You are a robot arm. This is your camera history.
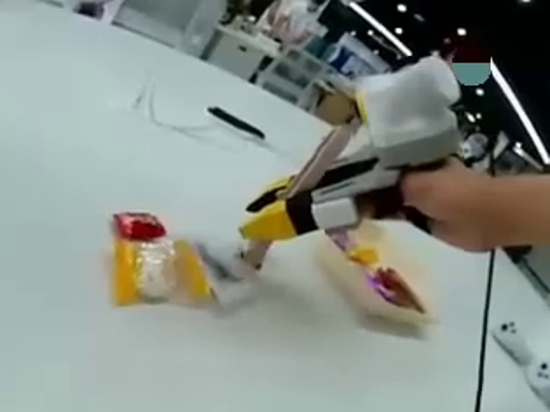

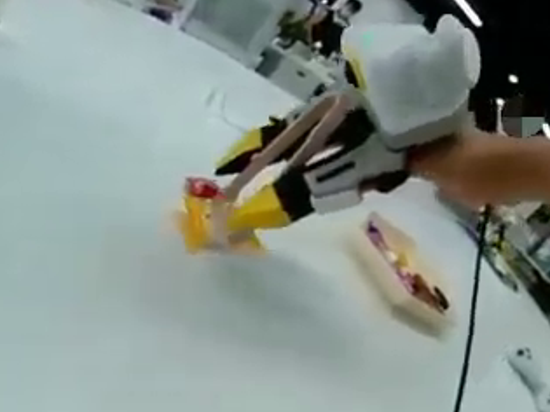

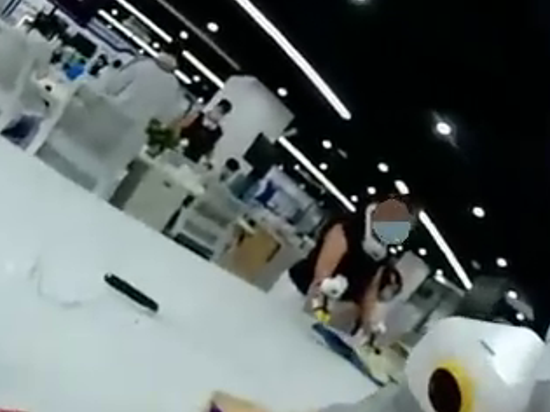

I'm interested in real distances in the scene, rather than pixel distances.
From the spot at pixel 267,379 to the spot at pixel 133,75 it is 195.2 cm.
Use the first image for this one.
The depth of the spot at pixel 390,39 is 517.0 cm.
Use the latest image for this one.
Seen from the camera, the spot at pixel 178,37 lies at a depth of 570.0 cm.
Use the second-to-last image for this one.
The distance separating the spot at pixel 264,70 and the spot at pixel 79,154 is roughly 285.9 cm.
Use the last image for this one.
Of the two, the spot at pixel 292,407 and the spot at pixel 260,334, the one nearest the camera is the spot at pixel 292,407.
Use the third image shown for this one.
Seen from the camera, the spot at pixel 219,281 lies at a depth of 114.2 cm.
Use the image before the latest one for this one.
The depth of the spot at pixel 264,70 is 294.1 cm.
